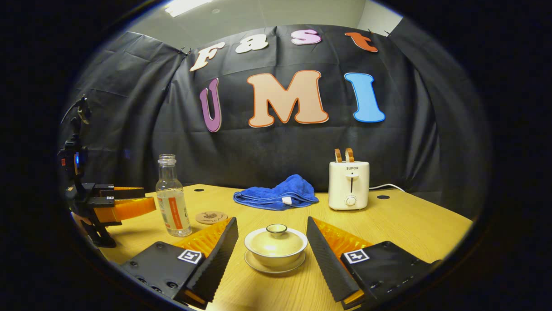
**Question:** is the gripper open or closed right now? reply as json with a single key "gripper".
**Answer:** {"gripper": "open"}

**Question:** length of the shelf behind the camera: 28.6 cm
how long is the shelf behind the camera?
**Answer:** 28.6 cm

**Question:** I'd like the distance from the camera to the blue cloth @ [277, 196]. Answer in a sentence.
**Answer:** From the viewpoint of this photo, the blue cloth @ [277, 196] is 53.0 centimetres away.

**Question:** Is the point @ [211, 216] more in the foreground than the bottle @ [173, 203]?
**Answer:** No.

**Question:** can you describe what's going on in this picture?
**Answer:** it's a fisheye view of a wooden table with a lidded white bowl sitting between two black and orange gripper fingers. there's also a clear bottle, a crumpled blue cloth and a white toaster on the table. behind it all hangs a black backdrop with colourful letters spelling 'fast umi'.

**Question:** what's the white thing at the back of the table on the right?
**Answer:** a toaster

